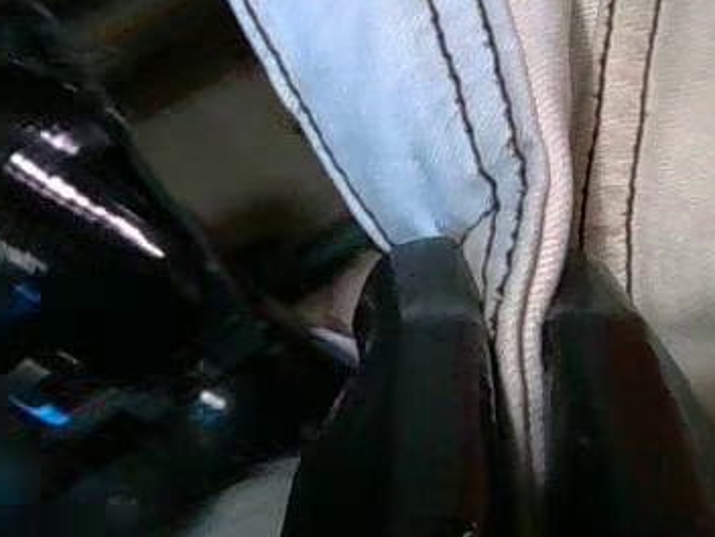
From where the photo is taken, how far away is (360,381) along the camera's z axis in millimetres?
70

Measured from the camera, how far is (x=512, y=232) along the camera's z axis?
84mm

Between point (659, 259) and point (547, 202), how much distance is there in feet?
0.06

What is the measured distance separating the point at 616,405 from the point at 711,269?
0.119 feet

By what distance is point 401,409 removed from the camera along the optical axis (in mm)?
64

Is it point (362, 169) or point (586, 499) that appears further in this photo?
point (362, 169)

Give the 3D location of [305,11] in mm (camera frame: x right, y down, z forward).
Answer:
(-6, -32, 102)

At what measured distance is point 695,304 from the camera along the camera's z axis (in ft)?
0.30

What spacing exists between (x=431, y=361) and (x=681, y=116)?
5.4cm

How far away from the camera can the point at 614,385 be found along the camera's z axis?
2.56 inches

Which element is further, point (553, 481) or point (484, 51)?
point (484, 51)

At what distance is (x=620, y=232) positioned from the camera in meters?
0.10

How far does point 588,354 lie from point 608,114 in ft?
0.14

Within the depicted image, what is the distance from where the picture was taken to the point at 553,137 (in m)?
0.09

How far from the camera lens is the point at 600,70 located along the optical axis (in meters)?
0.10

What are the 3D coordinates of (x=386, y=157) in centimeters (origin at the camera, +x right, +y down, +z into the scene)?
(0.4, -1.4, 10.1)

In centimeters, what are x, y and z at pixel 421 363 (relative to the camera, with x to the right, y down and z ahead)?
(0.5, 0.8, 6.8)

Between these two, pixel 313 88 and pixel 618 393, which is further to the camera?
pixel 313 88

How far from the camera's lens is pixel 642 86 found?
10.1cm
